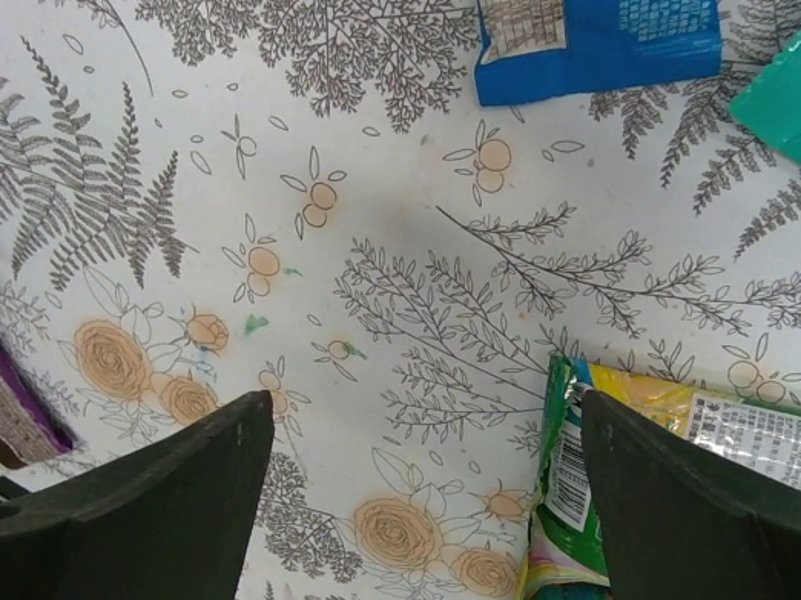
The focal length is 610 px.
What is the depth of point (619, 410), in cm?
12.6
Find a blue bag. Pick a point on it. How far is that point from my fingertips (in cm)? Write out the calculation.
Where the fingertips would meet: at (424, 405), depth ≈ 14.9 cm
Blue bag: at (574, 22), depth ≈ 15.3 cm
Ahead = object depth − fingertip depth = 15.3 − 14.9 = 0.4 cm
Right of the fingertips ≈ 3.8 cm
Down from the fingertips ≈ -9.7 cm
Total distance = √(ahead² + right² + down²) = √(0.4² + 3.8² + (-9.7)²) = 10.4 cm
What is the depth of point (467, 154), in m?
0.19
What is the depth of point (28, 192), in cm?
24.2
